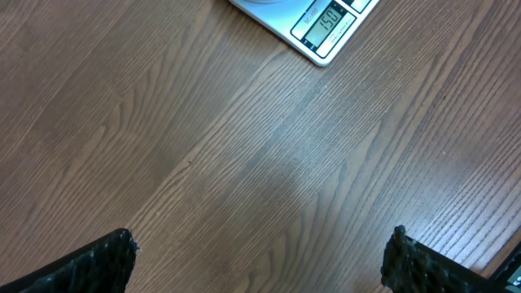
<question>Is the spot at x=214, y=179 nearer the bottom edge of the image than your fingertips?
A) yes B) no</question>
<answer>B</answer>
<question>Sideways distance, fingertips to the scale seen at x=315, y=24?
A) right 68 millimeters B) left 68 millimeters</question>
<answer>A</answer>
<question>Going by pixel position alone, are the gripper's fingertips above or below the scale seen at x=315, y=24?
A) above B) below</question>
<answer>B</answer>
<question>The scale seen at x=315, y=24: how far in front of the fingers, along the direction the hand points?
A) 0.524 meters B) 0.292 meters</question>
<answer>B</answer>
